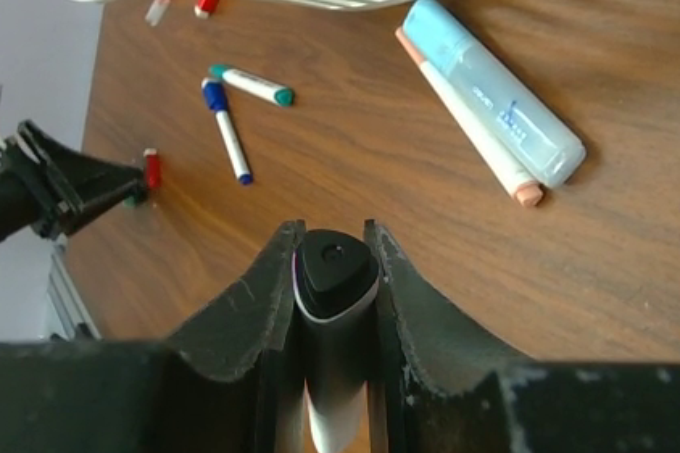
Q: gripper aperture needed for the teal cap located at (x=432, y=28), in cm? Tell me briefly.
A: 2.3cm wide.
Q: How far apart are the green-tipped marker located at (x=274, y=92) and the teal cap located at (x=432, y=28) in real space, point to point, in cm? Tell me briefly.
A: ~16.1cm
